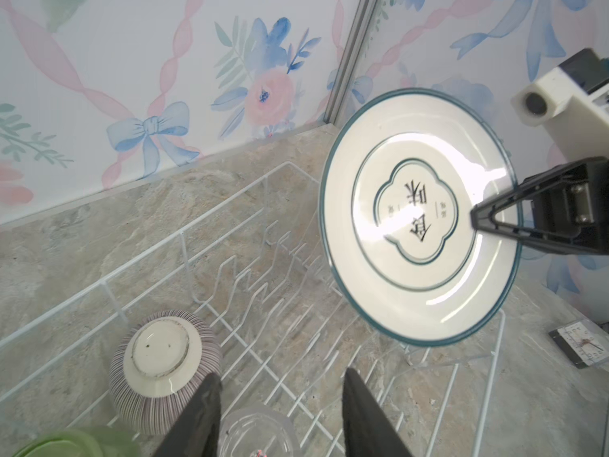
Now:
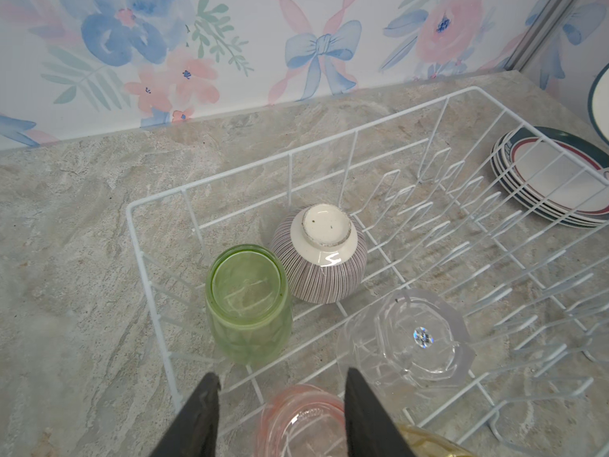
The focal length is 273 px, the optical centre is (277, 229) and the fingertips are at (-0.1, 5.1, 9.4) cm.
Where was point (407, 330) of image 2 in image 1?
out of view
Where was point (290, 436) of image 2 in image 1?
out of view
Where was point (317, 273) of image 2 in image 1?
[160, 404]
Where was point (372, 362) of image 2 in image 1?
out of view
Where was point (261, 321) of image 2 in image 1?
out of view
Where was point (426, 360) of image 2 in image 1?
out of view
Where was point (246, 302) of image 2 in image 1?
out of view
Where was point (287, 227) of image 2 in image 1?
[120, 359]
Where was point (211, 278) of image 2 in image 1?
out of view
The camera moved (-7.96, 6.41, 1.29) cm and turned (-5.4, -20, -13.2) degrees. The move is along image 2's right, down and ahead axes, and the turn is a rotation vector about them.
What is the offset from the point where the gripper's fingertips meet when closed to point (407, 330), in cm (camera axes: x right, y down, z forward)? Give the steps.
In image 1: out of view, so can't triangulate
Estimated depth: about 19.5 cm
Right of the camera: about 9.3 cm
Down from the camera: about 6.8 cm
Offset = (right, down, depth) - fingertips = (9.3, 6.8, 19.5) - (-0.1, 5.1, 9.4) = (9.4, 1.7, 10.1) cm
Between the fingers? no
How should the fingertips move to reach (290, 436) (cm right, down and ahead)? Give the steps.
In image 1: out of view, so can't triangulate
Estimated depth: about 15.9 cm
Right of the camera: about 0.7 cm
Down from the camera: about 11.3 cm
Offset = (right, down, depth) - fingertips = (0.7, 11.3, 15.9) - (-0.1, 5.1, 9.4) = (0.8, 6.2, 6.5) cm
Between the fingers? no
